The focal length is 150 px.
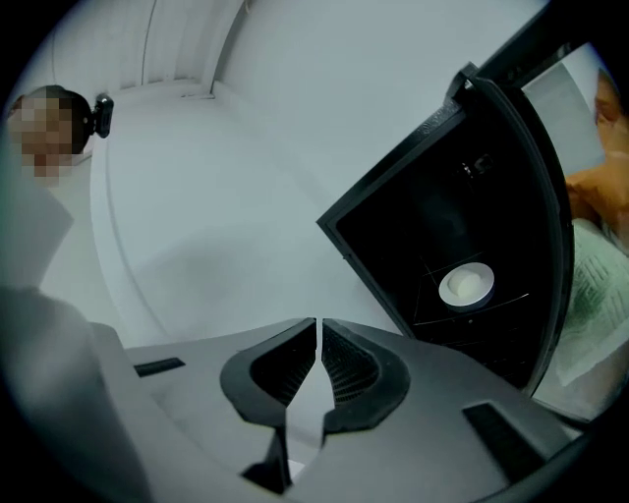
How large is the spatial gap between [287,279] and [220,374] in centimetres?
55.7

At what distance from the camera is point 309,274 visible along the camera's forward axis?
63.6 centimetres

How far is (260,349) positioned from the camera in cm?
6.4

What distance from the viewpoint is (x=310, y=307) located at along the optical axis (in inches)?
22.88

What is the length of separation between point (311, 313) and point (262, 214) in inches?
18.84

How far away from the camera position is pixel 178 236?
1.420 ft

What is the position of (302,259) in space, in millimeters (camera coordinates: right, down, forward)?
(-64, 47, 647)

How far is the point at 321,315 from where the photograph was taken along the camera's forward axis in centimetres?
58.8

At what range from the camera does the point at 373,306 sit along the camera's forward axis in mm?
718

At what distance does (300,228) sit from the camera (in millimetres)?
704

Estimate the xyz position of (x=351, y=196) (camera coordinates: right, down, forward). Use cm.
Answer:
(6.1, -9.3, 25.1)

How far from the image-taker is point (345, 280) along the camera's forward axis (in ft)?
2.317

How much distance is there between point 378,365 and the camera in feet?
0.176

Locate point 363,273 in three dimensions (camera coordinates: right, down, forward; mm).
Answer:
(106, 56, 328)
